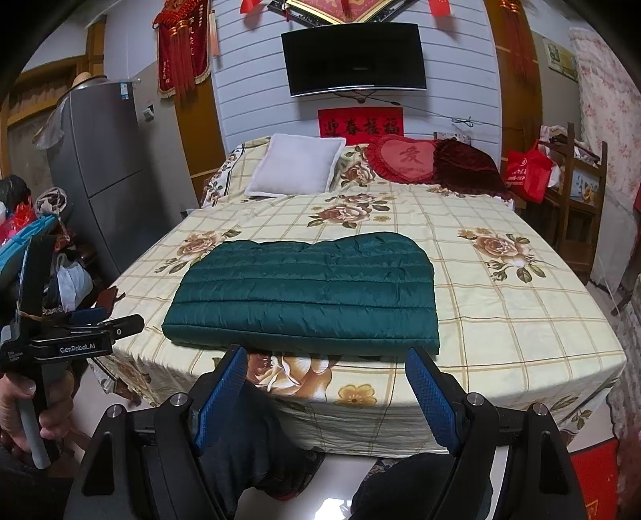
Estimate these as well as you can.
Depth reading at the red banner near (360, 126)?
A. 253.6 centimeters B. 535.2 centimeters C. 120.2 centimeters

C.

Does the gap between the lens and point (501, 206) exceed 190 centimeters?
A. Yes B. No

B.

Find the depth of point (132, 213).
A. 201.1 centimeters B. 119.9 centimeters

B.

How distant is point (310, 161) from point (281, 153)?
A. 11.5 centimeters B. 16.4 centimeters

B.

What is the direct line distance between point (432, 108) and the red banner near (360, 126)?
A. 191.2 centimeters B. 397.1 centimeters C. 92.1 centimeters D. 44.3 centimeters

D.

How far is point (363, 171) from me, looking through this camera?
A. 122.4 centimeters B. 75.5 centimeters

A.

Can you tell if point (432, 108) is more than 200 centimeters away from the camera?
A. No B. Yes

A.

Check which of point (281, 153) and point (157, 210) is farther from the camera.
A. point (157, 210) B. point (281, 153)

A.

